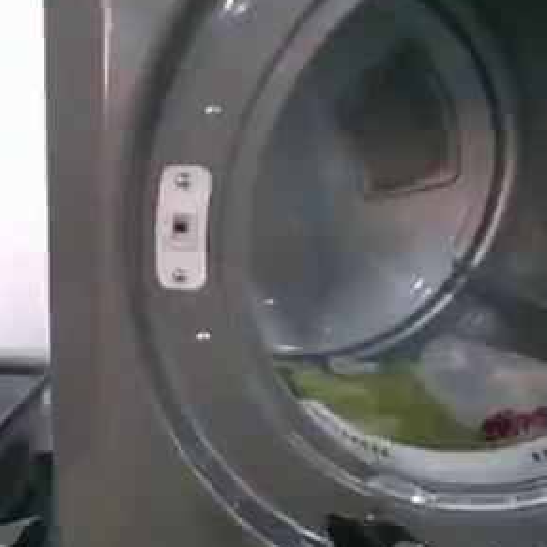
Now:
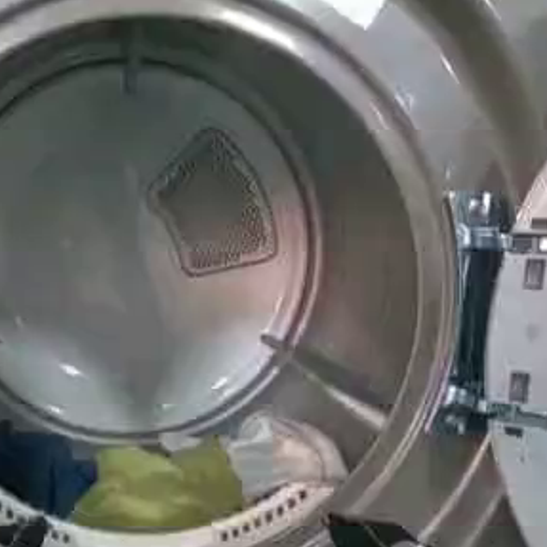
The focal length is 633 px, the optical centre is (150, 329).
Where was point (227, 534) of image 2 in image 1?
[539, 454]
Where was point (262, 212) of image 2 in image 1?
[448, 133]
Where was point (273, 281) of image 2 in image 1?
[452, 205]
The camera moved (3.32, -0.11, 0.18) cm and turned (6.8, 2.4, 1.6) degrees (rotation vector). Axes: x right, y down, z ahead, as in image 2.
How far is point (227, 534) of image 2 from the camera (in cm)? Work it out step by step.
Same point in image 1: (539, 454)
Lens distortion: small
Corrected for the turn = (539, 454) rotated by (-6.8, -2.4, -1.6) degrees = (519, 519)
Disparity in x = 519 - 227 = 292 px
Pixels from centre = 519 - 150 = 369 px
Depth = (focal length * move right - pixels from centre * move ahead) / disparity = (633 * 3.32 - 369 * 0.18) / 292 = (2101.56 - 66.42) / 292 = 2035.14 / 292 = 7.0 cm
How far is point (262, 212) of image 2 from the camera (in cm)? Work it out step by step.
Same point in image 1: (448, 133)
Lens distortion: small
Corrected for the turn = (448, 133) rotated by (-6.8, -2.4, -1.6) degrees = (404, 208)
Disparity in x = 404 - 262 = 142 px
Pixels from centre = 404 - 150 = 254 px
Depth = (focal length * move right - pixels from centre * move ahead) / disparity = (633 * 3.32 - 254 * 0.18) / 142 = (2101.56 - 45.72) / 142 = 2055.84 / 142 = 14.5 cm
